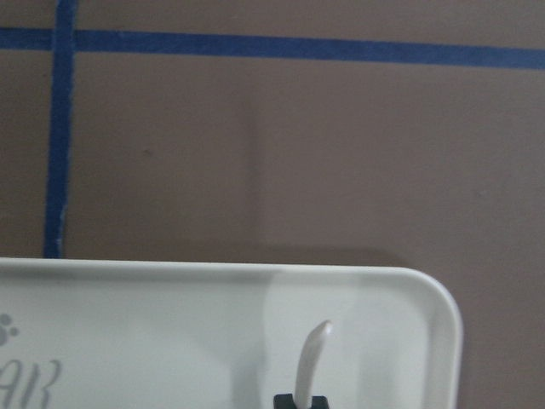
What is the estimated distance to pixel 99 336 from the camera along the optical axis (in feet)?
0.598

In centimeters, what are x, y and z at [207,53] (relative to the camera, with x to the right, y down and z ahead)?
(-3.1, -7.2, 18.6)

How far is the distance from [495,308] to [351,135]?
0.113 meters

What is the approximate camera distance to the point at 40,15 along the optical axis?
0.593 feet

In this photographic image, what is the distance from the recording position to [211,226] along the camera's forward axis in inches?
7.36

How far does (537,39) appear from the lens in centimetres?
19.6

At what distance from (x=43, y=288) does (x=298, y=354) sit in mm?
122

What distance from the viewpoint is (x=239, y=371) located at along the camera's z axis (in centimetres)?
18.7

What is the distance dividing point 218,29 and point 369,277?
13.6 cm

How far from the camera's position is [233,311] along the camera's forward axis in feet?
0.613

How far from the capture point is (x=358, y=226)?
0.192 metres

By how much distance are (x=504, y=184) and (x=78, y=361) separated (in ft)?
0.724

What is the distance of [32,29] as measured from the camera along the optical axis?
7.13 inches

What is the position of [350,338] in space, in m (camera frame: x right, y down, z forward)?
(0.037, 0.063, 0.190)

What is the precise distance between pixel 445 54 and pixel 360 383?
6.49 inches

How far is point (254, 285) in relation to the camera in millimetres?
187

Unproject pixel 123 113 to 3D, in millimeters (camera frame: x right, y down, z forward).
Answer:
(-69, -43, 184)

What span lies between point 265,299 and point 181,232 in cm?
5.1
